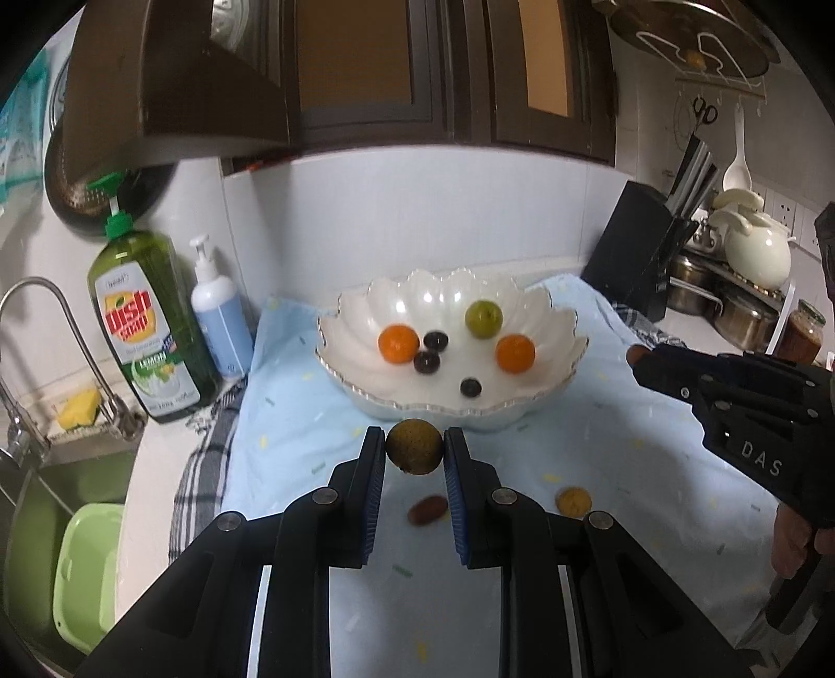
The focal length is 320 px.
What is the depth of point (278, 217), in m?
0.35
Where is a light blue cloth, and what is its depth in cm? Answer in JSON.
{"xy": [621, 441], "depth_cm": 25.7}
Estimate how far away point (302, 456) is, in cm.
26.6
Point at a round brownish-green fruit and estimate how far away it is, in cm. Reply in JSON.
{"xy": [413, 441], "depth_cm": 11.7}
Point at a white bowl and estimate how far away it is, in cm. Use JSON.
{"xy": [427, 302], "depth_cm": 44.0}
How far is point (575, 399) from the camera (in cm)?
31.1
